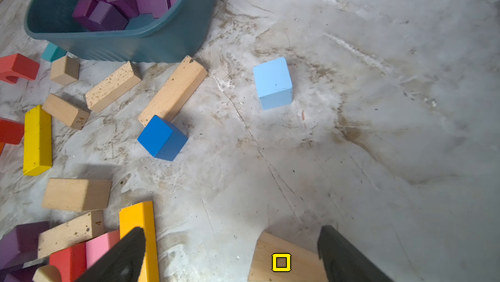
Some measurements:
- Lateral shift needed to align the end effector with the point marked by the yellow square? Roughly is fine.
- 3 centimeters to the right
